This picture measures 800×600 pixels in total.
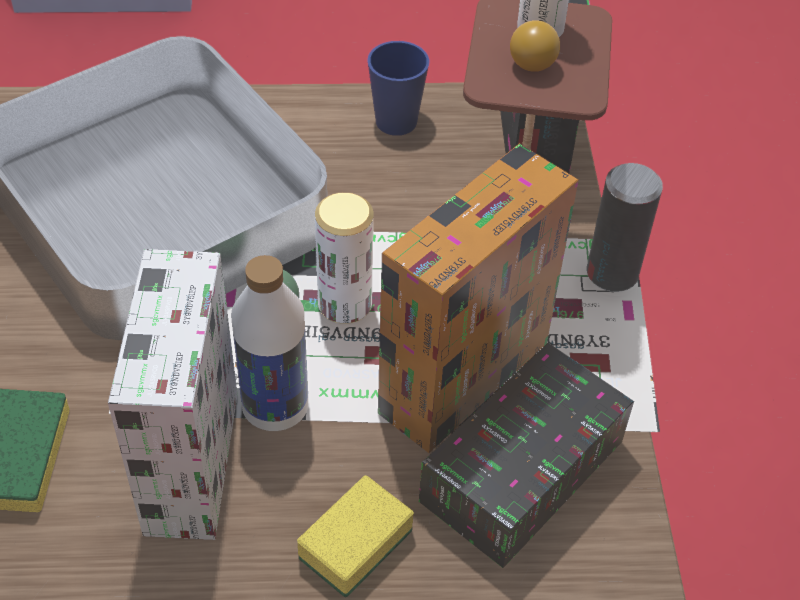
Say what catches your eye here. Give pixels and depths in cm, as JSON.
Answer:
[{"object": "cup", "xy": [397, 94], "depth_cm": 133.0}, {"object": "box", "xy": [176, 393], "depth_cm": 91.5}]

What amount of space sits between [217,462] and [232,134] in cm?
45.7

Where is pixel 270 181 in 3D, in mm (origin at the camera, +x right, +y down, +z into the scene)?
(-138, -126, 1330)

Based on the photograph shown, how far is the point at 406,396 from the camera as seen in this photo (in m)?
1.087

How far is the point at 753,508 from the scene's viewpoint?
211.0cm

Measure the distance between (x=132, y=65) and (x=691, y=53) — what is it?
182.5cm

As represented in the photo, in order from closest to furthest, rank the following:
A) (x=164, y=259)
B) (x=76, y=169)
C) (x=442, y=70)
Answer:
1. (x=164, y=259)
2. (x=76, y=169)
3. (x=442, y=70)

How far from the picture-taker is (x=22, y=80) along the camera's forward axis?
9.027ft

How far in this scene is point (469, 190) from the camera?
1022mm

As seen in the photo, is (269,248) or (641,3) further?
(641,3)

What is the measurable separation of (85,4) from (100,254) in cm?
180.2

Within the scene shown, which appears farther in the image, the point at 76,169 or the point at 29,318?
the point at 76,169

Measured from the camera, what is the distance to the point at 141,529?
1.051 metres

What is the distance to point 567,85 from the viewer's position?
1071 mm

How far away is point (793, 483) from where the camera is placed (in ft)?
7.035

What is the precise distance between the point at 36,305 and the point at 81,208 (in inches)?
5.13

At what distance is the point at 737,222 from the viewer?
99.87 inches

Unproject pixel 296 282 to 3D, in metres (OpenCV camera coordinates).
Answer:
(-0.103, -0.017, 1.245)
